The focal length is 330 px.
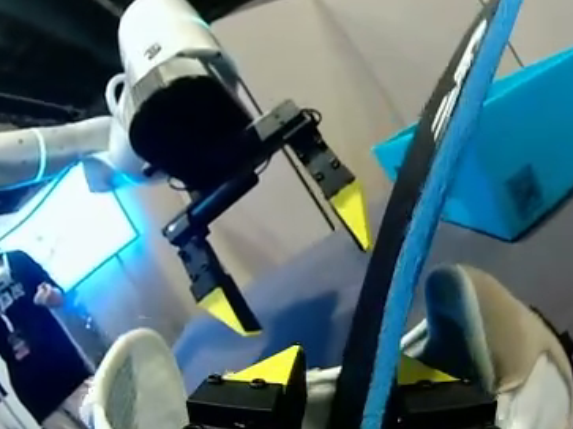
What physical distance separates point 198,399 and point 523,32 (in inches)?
83.74

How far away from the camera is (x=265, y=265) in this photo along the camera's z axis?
187.7 centimetres

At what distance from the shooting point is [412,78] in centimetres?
166.8

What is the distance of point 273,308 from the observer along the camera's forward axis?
59.7 centimetres

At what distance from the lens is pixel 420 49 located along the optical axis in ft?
5.26

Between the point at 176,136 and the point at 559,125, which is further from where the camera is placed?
the point at 559,125

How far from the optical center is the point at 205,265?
21.7 cm

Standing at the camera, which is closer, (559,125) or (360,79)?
(559,125)

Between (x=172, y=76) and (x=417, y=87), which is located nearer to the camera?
(x=172, y=76)

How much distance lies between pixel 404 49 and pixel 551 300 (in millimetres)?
1823

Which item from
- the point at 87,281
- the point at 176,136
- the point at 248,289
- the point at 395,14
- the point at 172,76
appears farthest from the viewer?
the point at 87,281

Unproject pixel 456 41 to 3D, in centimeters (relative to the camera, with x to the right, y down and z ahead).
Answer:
(91.5, -100.0, 151.4)

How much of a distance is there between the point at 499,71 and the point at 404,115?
25.42 inches

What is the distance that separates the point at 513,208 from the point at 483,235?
67 mm

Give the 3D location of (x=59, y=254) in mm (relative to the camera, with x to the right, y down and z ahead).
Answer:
(-1498, 236, 1786)

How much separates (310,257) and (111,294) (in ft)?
5.82

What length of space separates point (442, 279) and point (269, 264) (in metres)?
1.79

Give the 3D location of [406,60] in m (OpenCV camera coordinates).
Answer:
(0.645, -0.883, 1.650)

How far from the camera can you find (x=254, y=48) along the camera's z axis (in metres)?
1.60

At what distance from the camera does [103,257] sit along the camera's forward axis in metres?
1.87

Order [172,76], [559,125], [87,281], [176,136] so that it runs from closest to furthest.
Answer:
[172,76]
[176,136]
[559,125]
[87,281]

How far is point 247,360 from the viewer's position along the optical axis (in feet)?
1.45

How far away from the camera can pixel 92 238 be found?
1856mm
